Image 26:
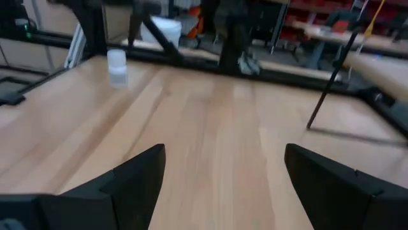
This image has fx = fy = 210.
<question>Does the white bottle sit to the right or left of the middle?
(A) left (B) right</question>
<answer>(A)</answer>
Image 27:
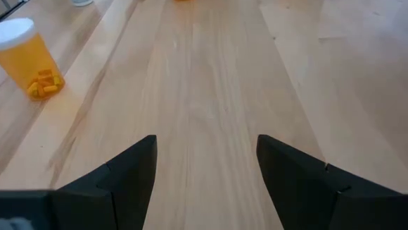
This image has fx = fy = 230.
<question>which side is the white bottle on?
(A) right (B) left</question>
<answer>(B)</answer>
